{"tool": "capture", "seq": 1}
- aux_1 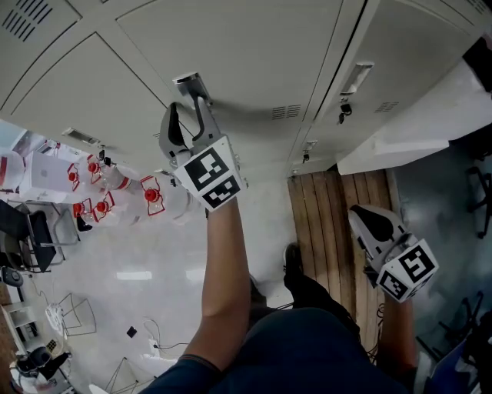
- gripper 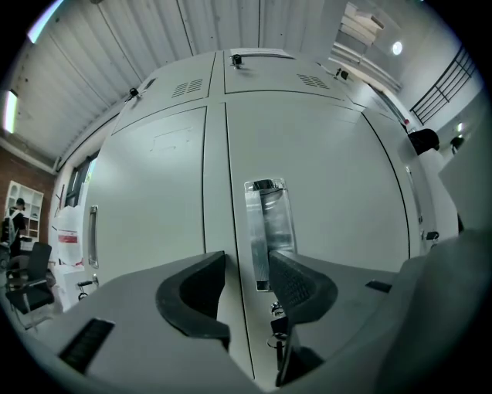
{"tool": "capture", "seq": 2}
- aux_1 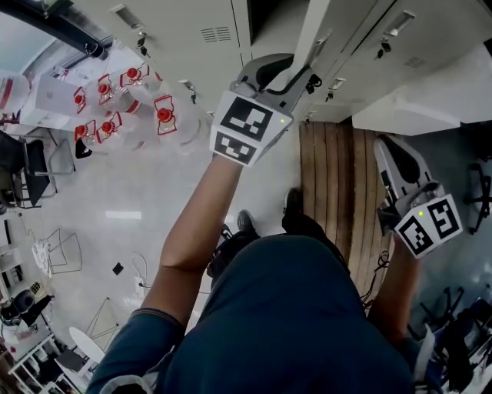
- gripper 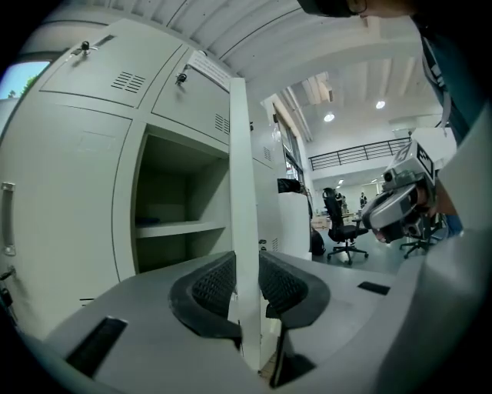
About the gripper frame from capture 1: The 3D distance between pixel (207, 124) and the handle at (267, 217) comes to 15.4 centimeters.
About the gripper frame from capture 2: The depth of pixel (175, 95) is 22.8 centimeters.
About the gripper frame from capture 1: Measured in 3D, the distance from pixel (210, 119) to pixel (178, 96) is 13.6 centimeters.
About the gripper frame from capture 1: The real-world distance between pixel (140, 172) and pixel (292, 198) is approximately 21.7 centimeters.
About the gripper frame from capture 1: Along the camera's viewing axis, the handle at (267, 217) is 12.0 centimeters out.
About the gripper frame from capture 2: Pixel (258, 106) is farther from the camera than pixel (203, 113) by 31.4 centimeters.
